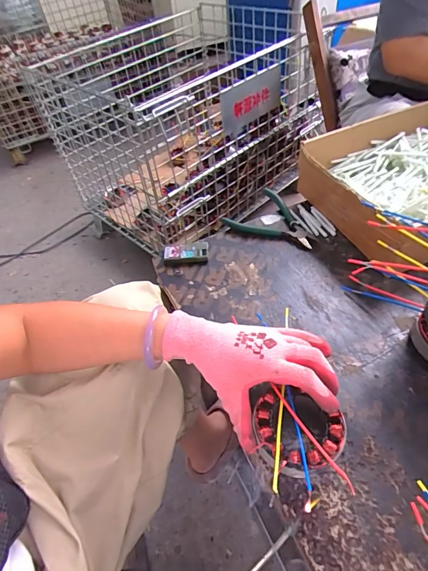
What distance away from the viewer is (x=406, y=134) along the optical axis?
623 millimetres

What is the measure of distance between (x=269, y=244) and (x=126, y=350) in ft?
0.92

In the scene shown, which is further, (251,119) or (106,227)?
(106,227)

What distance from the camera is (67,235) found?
155.4 cm

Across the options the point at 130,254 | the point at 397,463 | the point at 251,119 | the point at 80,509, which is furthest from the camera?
the point at 130,254

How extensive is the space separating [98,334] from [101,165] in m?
1.05

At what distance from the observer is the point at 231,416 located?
36.4cm

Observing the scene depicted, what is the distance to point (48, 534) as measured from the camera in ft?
1.23

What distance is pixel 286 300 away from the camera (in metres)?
0.50

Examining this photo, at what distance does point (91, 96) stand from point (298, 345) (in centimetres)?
108.7

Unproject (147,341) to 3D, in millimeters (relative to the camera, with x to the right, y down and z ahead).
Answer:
(-69, 58, 382)

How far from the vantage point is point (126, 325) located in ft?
1.29

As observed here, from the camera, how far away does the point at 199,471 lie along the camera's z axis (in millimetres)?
724

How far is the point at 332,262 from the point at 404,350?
6.23 inches

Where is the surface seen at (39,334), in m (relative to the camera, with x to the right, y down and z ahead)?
(-0.187, 0.052, 0.395)

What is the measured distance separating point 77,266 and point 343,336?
4.004ft

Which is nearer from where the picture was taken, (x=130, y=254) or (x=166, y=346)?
(x=166, y=346)

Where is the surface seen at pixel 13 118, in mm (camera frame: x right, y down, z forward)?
(-998, -830, 1836)

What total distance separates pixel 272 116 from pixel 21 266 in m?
1.10

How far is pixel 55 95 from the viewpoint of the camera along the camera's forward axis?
3.863 feet

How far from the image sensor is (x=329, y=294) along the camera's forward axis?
0.50m

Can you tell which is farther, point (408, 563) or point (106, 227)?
point (106, 227)

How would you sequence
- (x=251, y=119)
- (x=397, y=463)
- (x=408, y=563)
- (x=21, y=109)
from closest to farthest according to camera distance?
1. (x=408, y=563)
2. (x=397, y=463)
3. (x=251, y=119)
4. (x=21, y=109)
